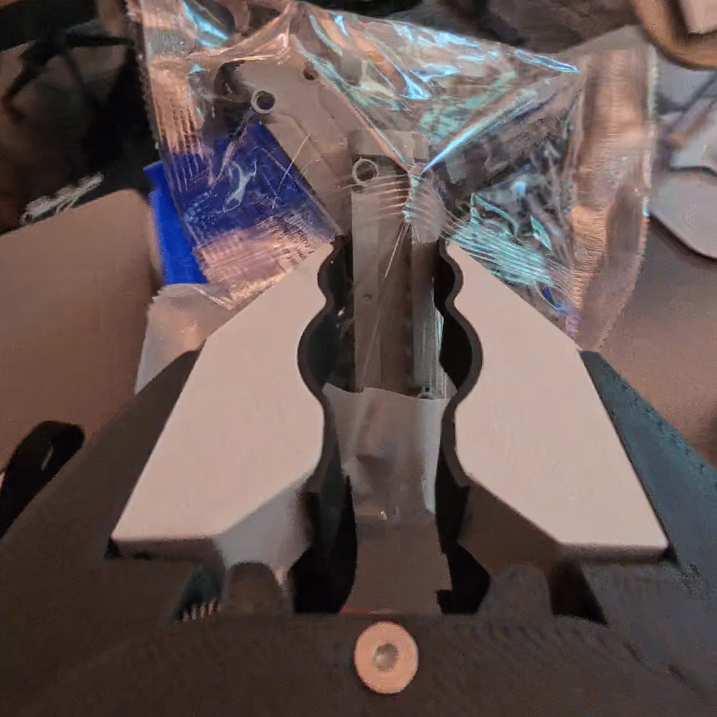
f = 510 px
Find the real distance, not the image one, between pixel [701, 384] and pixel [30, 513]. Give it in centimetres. 37.8
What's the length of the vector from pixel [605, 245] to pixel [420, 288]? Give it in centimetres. 7.0
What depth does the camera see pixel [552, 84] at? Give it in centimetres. 15.0
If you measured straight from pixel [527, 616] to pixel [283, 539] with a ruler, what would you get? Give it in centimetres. 3.2
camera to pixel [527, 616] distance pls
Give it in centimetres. 5.7
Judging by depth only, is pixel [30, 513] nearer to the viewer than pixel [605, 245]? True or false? true
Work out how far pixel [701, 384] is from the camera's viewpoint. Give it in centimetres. 33.4
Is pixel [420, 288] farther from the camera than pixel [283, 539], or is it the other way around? pixel [420, 288]
